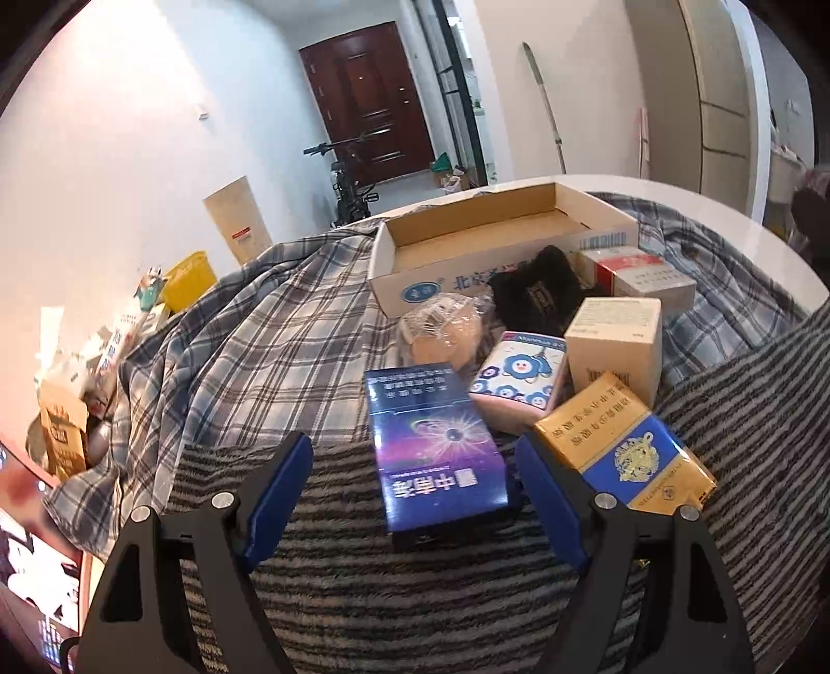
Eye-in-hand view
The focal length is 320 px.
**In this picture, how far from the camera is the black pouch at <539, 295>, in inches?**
8.3 inches.

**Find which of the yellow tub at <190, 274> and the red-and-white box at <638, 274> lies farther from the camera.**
The yellow tub.

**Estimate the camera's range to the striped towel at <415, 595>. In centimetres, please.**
9.9 centimetres.

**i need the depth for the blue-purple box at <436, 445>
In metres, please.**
0.125 metres.

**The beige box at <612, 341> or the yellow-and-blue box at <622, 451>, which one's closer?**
The yellow-and-blue box.

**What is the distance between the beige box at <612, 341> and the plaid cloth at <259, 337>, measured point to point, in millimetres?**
335 millimetres.

